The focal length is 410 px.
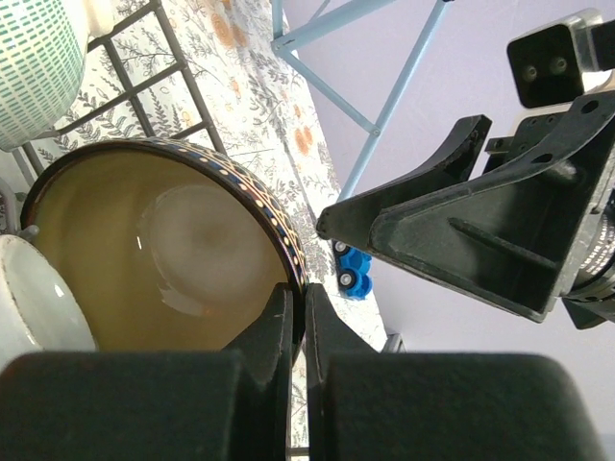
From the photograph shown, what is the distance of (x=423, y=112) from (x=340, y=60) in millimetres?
168

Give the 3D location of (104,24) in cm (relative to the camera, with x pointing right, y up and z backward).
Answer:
(-8.3, 8.4, -16.8)

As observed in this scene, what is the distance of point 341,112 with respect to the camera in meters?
0.722

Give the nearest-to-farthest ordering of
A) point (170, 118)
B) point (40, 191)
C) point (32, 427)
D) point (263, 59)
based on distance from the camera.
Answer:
1. point (32, 427)
2. point (40, 191)
3. point (170, 118)
4. point (263, 59)

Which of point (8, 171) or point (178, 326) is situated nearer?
point (178, 326)

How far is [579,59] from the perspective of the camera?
211 millimetres

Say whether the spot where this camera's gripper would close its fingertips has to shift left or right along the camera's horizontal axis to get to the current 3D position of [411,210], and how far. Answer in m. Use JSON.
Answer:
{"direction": "right", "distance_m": 0.042}

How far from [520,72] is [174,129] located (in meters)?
0.250

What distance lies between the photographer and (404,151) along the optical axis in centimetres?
70.8

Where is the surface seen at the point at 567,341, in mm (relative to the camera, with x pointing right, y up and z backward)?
(436, -186, -683)

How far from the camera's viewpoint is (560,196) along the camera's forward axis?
17.7cm

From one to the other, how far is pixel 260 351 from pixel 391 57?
0.691 metres

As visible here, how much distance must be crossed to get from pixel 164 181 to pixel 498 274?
5.63 inches

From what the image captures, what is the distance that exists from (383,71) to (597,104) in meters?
0.555

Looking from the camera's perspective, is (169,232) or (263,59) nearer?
(169,232)

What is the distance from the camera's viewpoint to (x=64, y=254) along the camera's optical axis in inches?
6.56

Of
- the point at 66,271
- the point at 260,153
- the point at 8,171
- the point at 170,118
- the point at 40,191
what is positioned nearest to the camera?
the point at 40,191

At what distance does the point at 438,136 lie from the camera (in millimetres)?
684

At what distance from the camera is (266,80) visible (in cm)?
53.6

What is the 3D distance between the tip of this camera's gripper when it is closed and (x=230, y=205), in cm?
4.4

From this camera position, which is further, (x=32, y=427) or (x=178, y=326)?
(x=178, y=326)

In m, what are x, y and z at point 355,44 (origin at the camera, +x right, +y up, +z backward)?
(0.080, 0.313, -0.697)

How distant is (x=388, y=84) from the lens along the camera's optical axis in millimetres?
692

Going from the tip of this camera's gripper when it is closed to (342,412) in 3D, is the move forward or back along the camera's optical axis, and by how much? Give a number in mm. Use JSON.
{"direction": "back", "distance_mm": 117}

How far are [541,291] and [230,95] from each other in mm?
360

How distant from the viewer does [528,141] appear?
215 millimetres

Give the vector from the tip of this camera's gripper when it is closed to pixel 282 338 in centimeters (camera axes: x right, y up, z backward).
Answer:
(-0.4, -0.4, 5.7)
